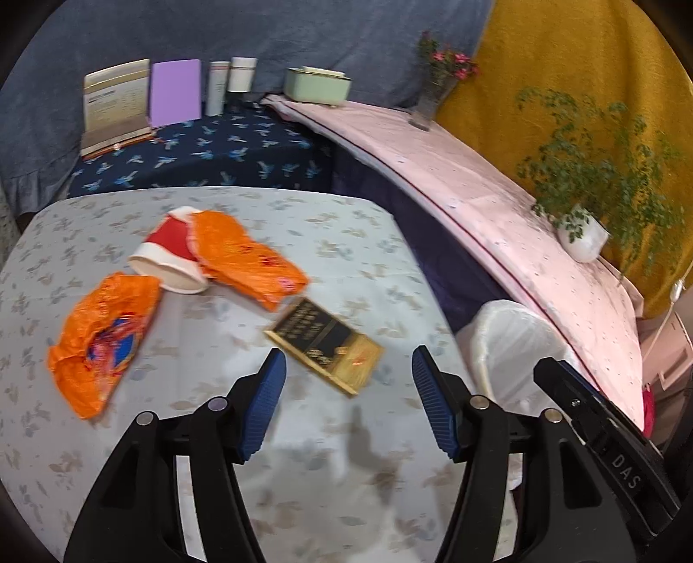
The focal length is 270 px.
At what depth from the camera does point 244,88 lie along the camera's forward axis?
0.65m

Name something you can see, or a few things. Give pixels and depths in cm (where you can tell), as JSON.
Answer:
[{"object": "tabletop", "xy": [303, 455], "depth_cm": 16.5}, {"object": "purple card", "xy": [176, 93], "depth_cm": 51.4}, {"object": "flower vase", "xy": [433, 95], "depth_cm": 83.3}, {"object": "mint-green box", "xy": [316, 85], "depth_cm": 64.3}, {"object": "potted plant", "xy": [583, 236]}, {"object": "pink-covered ledge", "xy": [498, 195], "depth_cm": 61.2}]

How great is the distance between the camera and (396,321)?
275 millimetres

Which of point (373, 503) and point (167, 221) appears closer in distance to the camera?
point (373, 503)

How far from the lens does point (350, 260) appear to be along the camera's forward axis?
0.32 meters

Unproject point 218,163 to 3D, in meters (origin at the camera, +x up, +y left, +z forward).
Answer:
(0.257, 0.280, 0.491)

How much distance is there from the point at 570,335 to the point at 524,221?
1.175 feet

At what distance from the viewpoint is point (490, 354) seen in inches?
15.99

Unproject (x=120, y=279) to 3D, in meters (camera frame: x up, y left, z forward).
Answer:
(0.002, 0.213, 0.183)

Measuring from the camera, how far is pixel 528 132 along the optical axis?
27.90 inches

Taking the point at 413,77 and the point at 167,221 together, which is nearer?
the point at 167,221

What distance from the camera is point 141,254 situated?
19.0cm

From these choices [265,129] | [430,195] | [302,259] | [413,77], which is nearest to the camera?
[302,259]

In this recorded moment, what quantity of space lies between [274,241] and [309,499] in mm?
266

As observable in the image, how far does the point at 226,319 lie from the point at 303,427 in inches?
4.57

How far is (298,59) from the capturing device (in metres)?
0.66

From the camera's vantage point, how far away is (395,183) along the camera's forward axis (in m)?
0.48

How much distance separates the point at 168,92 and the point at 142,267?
69.3 centimetres
